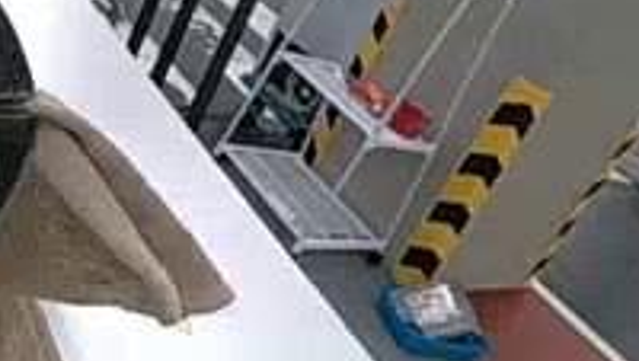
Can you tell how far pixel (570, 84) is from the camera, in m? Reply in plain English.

By my estimate, pixel (570, 84) is 2.19 meters from the camera.

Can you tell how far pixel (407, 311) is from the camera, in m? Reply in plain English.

By my estimate, pixel (407, 311) is 2.14 meters from the camera.

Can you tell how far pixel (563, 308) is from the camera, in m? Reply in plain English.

By my estimate, pixel (563, 308) is 2.98 meters from the camera.

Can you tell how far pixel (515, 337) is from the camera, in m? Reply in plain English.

By my estimate, pixel (515, 337) is 2.54 meters from the camera.

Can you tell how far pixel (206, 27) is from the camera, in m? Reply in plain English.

By my estimate, pixel (206, 27) is 3.95 meters from the camera.

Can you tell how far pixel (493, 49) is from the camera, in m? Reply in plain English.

By my estimate, pixel (493, 49) is 2.22 meters from the camera.

